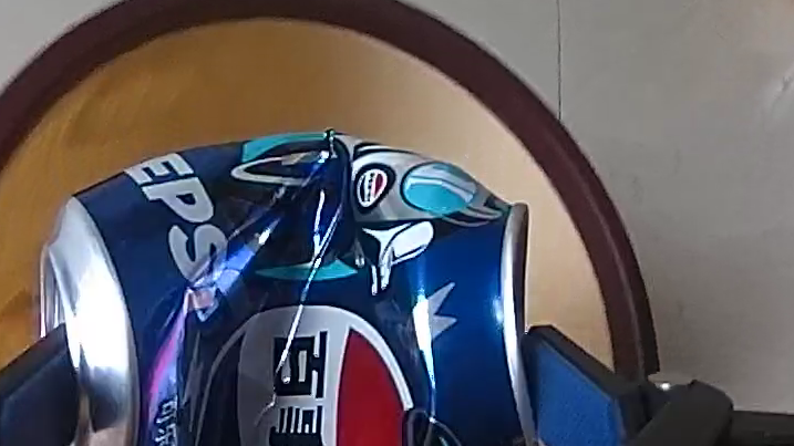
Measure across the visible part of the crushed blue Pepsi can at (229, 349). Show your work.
Physical size ≈ 7.2 cm
Endpoints: (72, 359), (522, 331)
Size in pixels = √((522 - 72)² + (359 - 331)²) = 451 px
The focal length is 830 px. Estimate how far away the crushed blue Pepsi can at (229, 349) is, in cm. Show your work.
Depth = focal length × physical size / size in pixels = 830 × 7.2 / 451 = 13.3 cm
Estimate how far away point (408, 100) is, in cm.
30.3
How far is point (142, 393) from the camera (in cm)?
11.8
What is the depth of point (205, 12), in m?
0.255
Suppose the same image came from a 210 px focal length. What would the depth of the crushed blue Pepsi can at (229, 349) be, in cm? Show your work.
Depth = focal length × physical size / size in pixels = 210 × 7.2 / 451 = 3.4 cm
